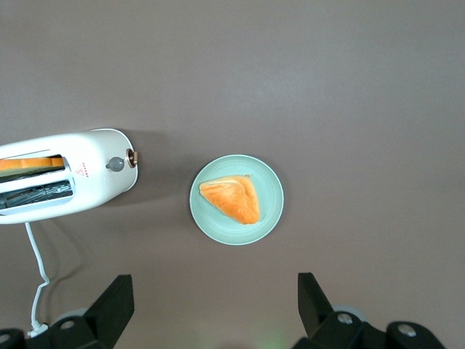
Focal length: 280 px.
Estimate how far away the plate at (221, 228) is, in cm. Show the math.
True size ≈ 20.1 cm
Opposite edges: (189, 199), (283, 199)
Size in pixels = 283 − 189 = 94 px
Depth = focal length × true size ÷ size in pixels = 280 × 20.1 ÷ 94 = 59.9 cm
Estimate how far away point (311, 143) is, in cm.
60.2
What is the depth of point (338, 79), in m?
0.581
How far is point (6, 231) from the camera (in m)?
0.617
